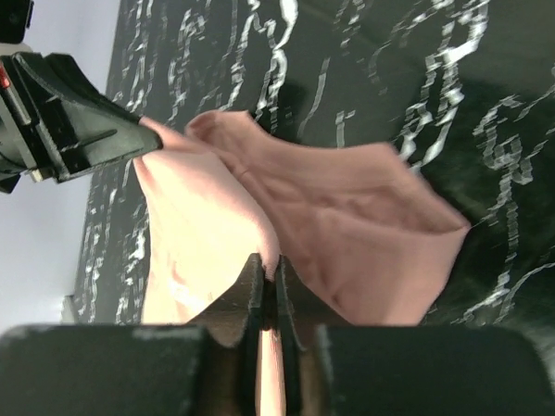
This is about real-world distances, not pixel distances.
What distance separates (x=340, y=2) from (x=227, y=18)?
0.431 feet

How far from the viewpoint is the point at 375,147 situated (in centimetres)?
21.0

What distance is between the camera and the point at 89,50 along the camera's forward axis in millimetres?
560

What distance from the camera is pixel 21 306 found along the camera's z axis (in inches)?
28.25

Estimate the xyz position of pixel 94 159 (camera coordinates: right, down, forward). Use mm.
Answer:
(-151, -40, 297)

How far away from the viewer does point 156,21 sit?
438mm

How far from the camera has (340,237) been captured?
0.691 feet

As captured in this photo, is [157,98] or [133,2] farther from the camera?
[133,2]

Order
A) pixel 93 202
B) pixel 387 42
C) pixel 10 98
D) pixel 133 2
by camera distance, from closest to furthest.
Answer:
pixel 387 42, pixel 10 98, pixel 133 2, pixel 93 202

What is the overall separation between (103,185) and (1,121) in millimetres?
303

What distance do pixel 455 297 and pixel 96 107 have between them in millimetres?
286

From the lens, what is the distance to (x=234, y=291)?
10.2cm

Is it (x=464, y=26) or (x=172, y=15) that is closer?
(x=464, y=26)

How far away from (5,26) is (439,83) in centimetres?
32.8

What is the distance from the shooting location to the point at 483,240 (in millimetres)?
170

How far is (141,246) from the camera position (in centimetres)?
46.5

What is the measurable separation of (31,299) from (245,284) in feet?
2.631

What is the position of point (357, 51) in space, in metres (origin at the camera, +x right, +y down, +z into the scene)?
(0.049, -0.096, 0.224)

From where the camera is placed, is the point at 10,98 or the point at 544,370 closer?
the point at 544,370

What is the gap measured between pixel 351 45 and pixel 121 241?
42.5cm

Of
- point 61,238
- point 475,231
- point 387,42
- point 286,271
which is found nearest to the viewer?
point 286,271

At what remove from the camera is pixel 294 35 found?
0.264m

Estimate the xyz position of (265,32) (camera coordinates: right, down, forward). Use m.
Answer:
(-0.010, -0.138, 0.288)
